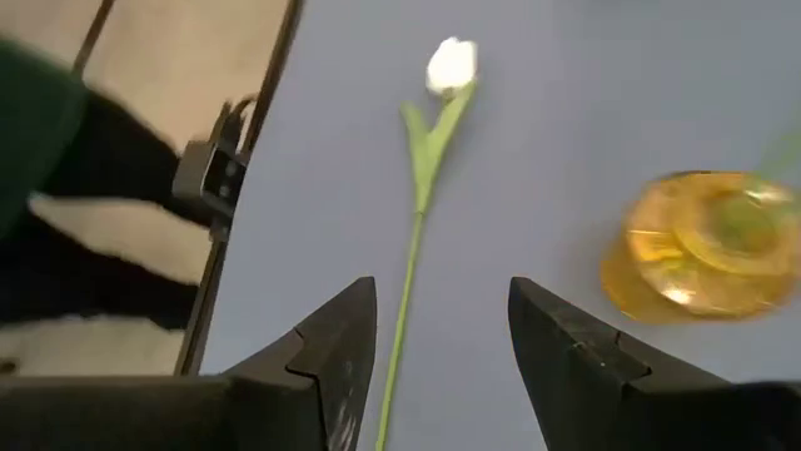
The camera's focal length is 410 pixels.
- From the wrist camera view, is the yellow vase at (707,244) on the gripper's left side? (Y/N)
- N
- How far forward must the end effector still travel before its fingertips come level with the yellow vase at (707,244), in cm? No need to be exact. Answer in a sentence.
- The forward distance from the fingertips along the approach axis to the yellow vase at (707,244) is 6cm.
